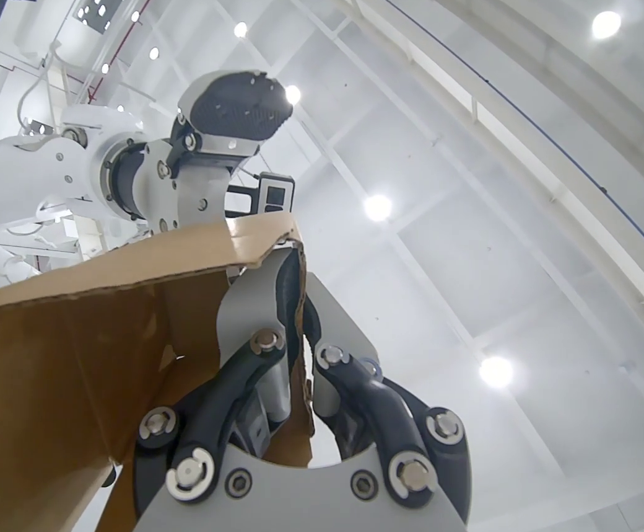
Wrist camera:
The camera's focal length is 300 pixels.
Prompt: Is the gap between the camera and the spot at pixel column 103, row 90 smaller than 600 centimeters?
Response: no

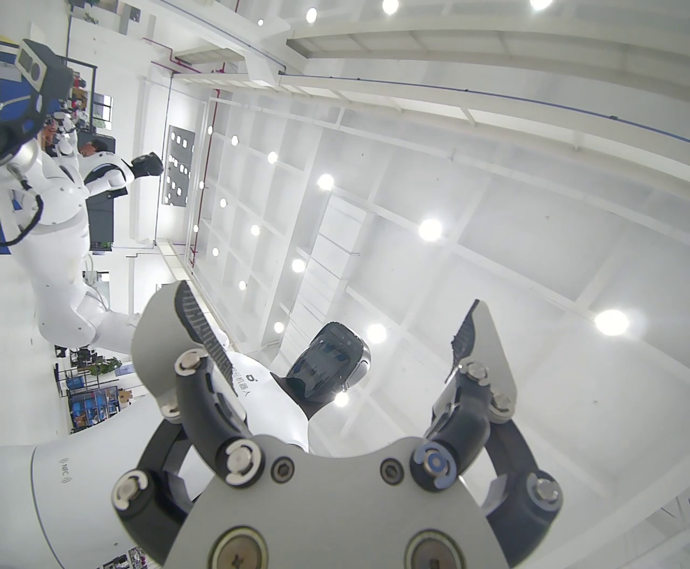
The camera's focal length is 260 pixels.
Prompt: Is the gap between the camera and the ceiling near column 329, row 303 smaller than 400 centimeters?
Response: no

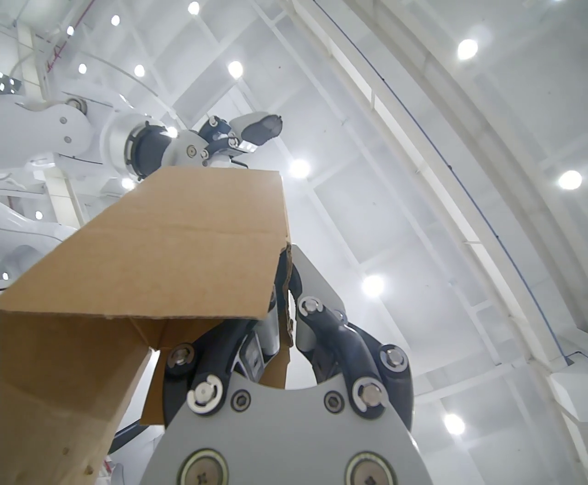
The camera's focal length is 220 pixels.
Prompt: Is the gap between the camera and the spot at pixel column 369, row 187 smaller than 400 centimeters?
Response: no

